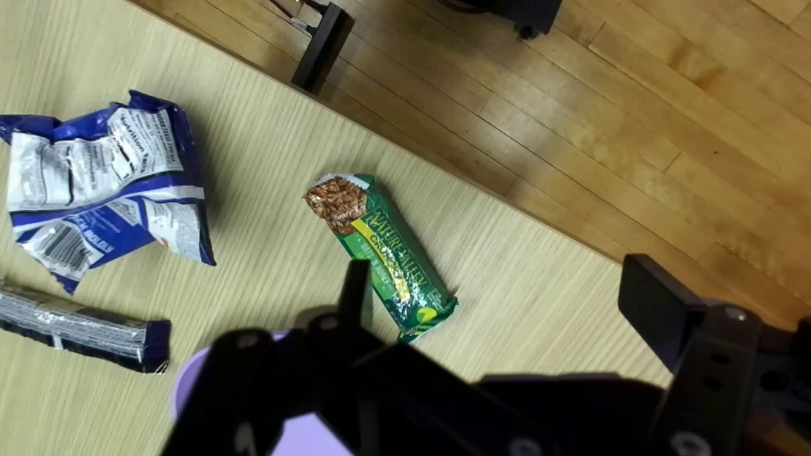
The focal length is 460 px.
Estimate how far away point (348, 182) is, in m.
0.315
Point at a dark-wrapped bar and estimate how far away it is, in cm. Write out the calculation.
Location: (89, 327)
Edge pixels: (76, 353), (88, 307)
Size in pixels = √((88 − 76)² + (353 − 307)²) = 48 px
True size ≈ 3.8 cm
Distance from the camera = focal length × true size / size in pixels = 460 × 3.8 / 48 = 36.4 cm
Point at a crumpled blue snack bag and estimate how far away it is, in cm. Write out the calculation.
Location: (101, 183)
Edge pixels: (8, 210), (200, 173)
Size in pixels = √((200 − 8)² + (210 − 173)²) = 196 px
True size ≈ 12.0 cm
Distance from the camera = focal length × true size / size in pixels = 460 × 12.0 / 196 = 28.2 cm
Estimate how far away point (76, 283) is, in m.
0.321
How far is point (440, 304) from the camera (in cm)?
32.2
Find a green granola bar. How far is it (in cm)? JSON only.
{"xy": [390, 257], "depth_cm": 31.5}
